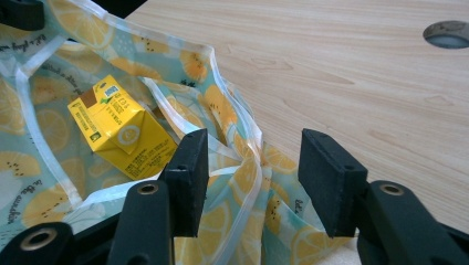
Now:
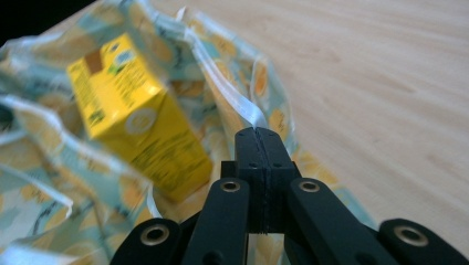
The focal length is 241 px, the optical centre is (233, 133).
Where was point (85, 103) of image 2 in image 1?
[85, 128]
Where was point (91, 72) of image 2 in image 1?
[87, 105]
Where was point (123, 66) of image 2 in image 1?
[111, 97]
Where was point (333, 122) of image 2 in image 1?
[292, 118]
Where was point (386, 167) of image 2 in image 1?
hidden
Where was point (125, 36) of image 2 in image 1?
[109, 77]
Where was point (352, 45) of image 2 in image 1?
[301, 54]
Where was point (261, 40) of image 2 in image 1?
[227, 62]
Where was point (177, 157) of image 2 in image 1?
[163, 162]
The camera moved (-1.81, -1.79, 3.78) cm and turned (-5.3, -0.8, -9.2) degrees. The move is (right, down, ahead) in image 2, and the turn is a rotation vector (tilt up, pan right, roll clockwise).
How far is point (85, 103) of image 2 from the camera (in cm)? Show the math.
Match in image 1: (85, 128)
Lens distortion: small
Corrected for the turn = (85, 128) rotated by (5.3, 0.8, 9.2) degrees = (93, 82)
Disparity in y = 82 − 103 = -21 px
Pixels from centre = 82 − 133 = -51 px
Depth = (focal length × move down − pixels from centre × move ahead) / disparity = (241 × (-1.79) − (-51) × 3.78) / (-21) = (-431.39 − (-192.78)) / (-21) = -238.61 / (-21) = 11.4 cm
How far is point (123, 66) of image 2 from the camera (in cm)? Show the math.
Match in image 1: (111, 97)
Lens distortion: small
Corrected for the turn = (111, 97) rotated by (5.3, 0.8, 9.2) degrees = (122, 55)
Disparity in y = 55 − 66 = -11 px
Pixels from centre = 55 − 133 = -78 px
Depth = (focal length × move down − pixels from centre × move ahead) / disparity = (241 × (-1.79) − (-78) × 3.78) / (-11) = (-431.39 − (-294.84)) / (-11) = -136.55 / (-11) = 12.4 cm
